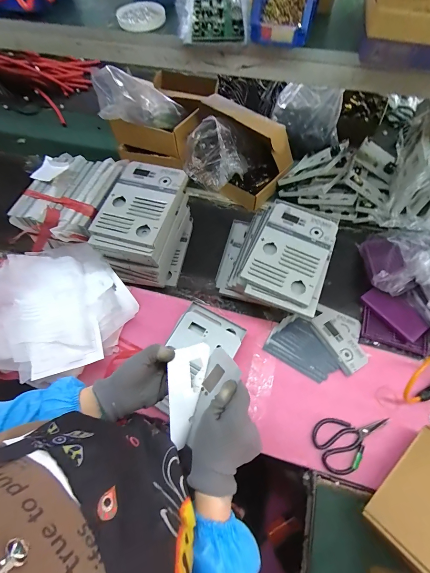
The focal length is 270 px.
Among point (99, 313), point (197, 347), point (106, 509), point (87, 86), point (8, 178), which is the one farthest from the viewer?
point (87, 86)

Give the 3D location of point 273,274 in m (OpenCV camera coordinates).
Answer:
(0.124, -0.026, 0.566)

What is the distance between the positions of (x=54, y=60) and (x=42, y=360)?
1.425 metres

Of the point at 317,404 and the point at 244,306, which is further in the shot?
the point at 244,306

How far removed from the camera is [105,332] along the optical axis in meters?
0.647

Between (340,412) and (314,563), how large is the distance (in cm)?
26.0

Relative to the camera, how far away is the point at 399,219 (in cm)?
68.9

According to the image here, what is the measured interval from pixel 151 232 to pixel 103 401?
1.097ft

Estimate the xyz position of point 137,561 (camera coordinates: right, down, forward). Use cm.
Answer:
(-6.1, 21.6, 21.2)

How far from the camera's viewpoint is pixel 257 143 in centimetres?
82.6

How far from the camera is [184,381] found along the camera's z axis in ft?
1.373

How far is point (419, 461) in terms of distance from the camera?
485mm

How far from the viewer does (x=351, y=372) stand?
0.614 m

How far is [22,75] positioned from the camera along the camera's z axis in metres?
1.314

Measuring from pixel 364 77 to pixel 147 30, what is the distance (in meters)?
0.495

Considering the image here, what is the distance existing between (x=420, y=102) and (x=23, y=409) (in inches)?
62.86

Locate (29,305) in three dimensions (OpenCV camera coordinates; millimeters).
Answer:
(-464, 47, 675)

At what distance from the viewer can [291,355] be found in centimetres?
63.7

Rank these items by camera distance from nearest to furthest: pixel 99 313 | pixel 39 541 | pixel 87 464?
pixel 39 541 → pixel 87 464 → pixel 99 313

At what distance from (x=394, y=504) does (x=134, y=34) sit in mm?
1086

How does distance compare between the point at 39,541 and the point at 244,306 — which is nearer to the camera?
the point at 39,541

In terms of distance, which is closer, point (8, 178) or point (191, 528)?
point (191, 528)

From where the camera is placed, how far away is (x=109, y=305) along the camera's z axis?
0.665 m
